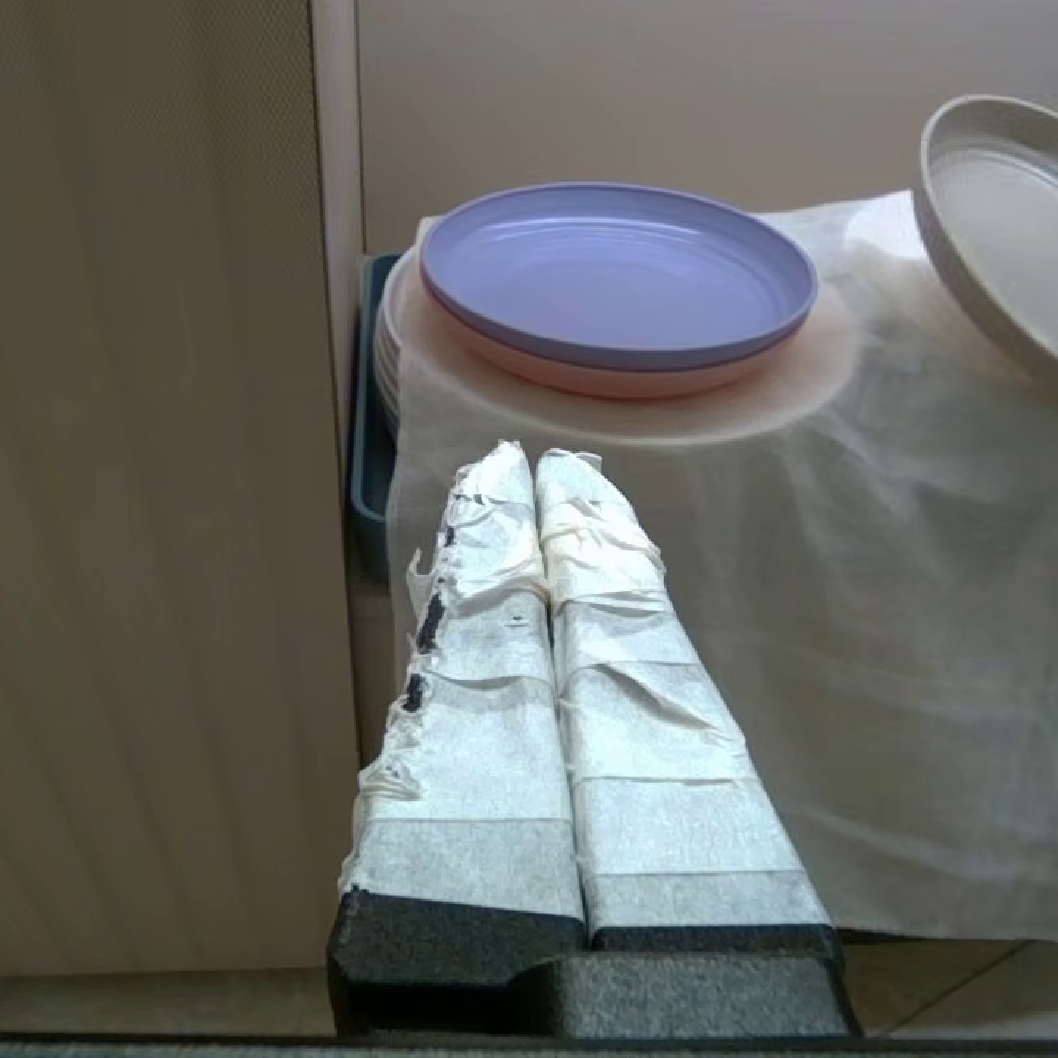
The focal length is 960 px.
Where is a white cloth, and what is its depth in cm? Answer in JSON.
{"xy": [1029, 600], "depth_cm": 45.6}
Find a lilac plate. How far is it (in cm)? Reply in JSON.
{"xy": [617, 276], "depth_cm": 52.3}
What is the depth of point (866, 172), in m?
0.70
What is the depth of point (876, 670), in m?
0.45
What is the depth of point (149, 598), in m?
0.42
